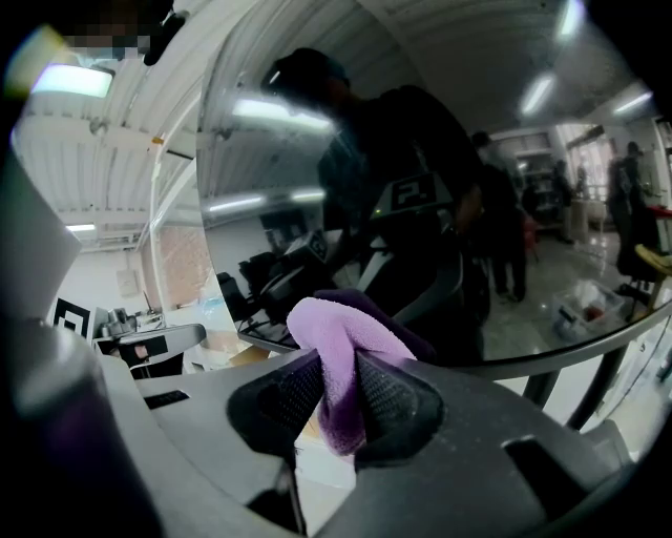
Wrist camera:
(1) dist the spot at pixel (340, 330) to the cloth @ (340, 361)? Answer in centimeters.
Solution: The cloth @ (340, 361) lies at a distance from the spot at pixel (340, 330) of about 2.1 cm.
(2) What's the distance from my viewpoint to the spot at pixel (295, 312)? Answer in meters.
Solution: Seen from the camera, the spot at pixel (295, 312) lies at a depth of 0.107 m.
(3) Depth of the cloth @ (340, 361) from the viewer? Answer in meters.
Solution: From where the picture was taken, the cloth @ (340, 361) is about 0.093 m away.
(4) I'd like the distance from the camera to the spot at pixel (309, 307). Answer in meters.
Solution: The spot at pixel (309, 307) lies at roughly 0.104 m from the camera.
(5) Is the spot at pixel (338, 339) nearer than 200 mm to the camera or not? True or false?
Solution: true
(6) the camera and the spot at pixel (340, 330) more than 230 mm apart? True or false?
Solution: false
